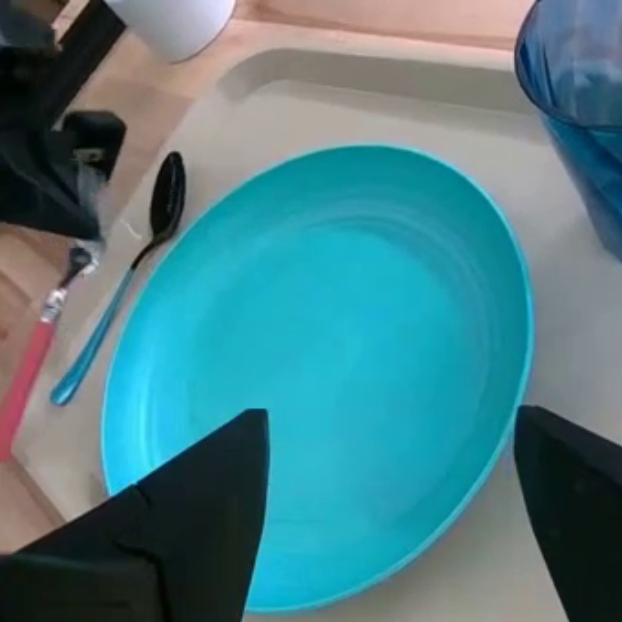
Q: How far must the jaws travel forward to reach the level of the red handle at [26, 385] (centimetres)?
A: 29.8 centimetres
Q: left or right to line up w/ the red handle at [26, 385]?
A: left
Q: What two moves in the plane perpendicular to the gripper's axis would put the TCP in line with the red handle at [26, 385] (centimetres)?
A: left: 24.7 centimetres, then down: 13.7 centimetres
